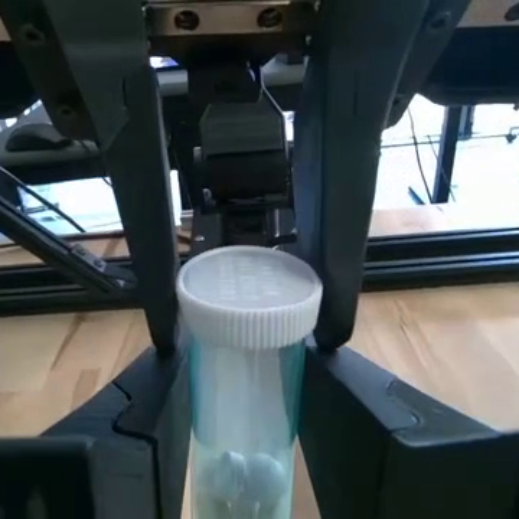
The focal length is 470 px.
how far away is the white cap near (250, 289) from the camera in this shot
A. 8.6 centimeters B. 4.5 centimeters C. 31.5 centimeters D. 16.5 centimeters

A

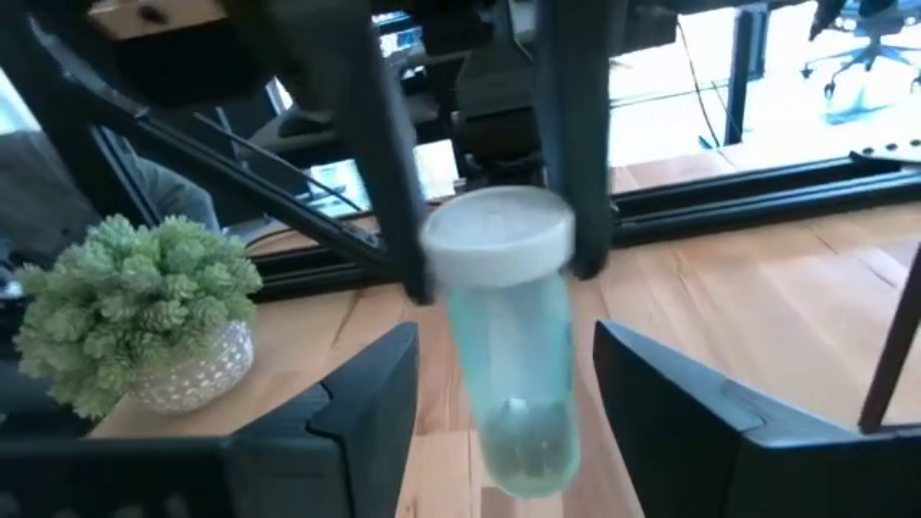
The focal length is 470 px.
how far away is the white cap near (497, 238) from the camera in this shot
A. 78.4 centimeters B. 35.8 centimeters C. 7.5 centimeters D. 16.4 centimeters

C

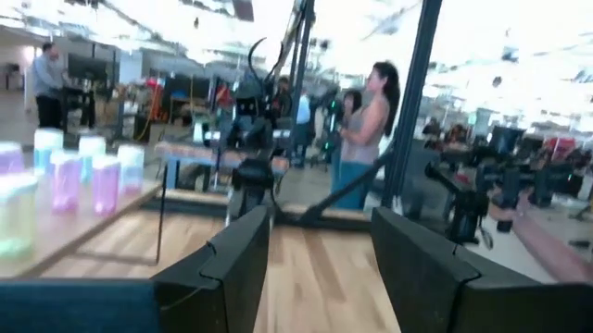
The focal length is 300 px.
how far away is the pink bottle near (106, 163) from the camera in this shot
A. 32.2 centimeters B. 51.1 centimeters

A

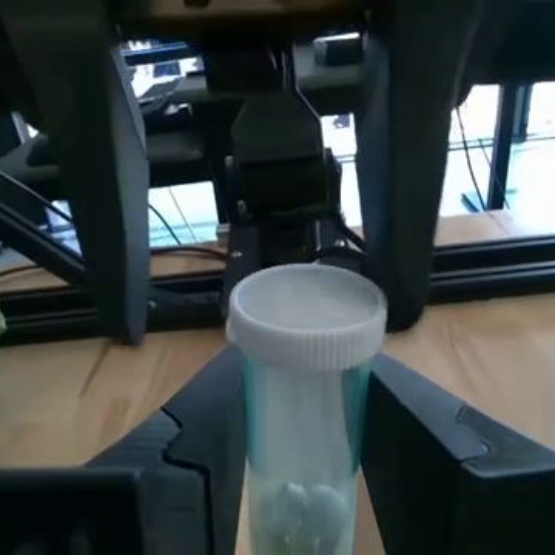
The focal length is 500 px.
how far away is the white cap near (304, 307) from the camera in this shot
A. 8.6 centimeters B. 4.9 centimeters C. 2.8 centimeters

A

